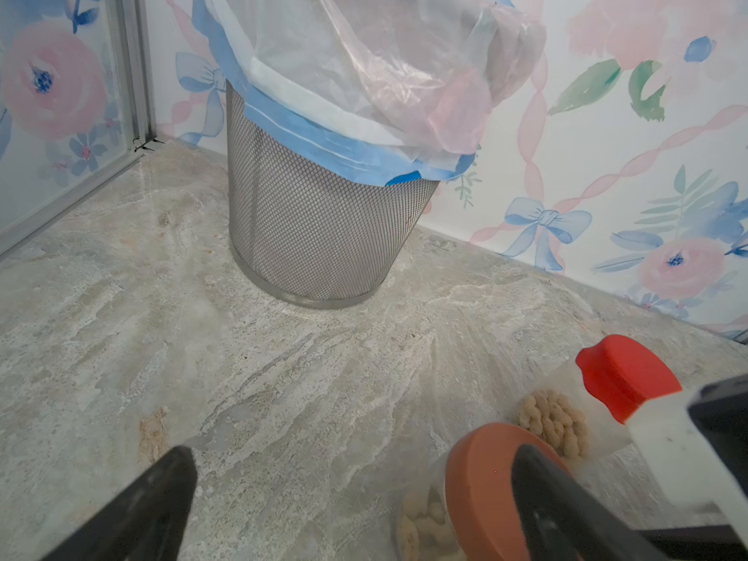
On the horizontal axis of the image, the jar at (580, 405) is positioned relative to the gripper on the right.
the depth move for the jar at (580, 405) to reach the brown lid at (481, 506), relative to the camera, is closer
The brown lid at (481, 506) is, relative to the gripper in this image, on the right.
